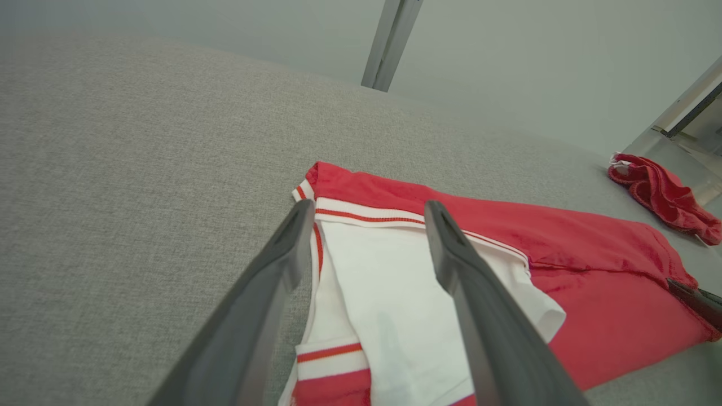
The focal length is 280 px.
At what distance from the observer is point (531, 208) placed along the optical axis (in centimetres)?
27.2

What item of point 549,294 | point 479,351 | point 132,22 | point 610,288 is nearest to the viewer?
point 479,351

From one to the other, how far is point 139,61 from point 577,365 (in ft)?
1.558

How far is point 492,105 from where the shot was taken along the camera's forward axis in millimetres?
794

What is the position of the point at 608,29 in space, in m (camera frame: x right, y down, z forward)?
(0.632, -0.421, 0.669)

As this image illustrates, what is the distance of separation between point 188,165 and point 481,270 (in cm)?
21.0

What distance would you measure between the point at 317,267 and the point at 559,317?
6.79 inches

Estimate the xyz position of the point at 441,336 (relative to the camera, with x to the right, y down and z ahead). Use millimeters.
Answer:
(51, 92, 173)

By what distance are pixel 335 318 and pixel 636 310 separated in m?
0.274

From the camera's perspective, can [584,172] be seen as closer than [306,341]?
No

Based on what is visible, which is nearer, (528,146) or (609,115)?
(528,146)

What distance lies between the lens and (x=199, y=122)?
236 millimetres

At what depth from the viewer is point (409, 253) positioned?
20.2cm

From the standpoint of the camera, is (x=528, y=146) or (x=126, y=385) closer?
(x=126, y=385)

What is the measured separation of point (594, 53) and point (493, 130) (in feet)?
1.887

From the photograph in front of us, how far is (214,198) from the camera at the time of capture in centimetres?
18.9

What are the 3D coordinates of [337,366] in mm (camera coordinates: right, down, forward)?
(-12, 87, 135)

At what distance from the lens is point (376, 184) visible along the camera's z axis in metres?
0.226

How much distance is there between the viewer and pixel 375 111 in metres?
0.348

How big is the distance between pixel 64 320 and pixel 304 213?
138 mm

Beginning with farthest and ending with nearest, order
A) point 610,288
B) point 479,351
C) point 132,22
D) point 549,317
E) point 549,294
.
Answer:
point 132,22 > point 610,288 > point 549,294 > point 549,317 > point 479,351

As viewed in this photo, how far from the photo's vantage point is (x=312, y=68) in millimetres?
659

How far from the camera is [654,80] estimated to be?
2.582 feet
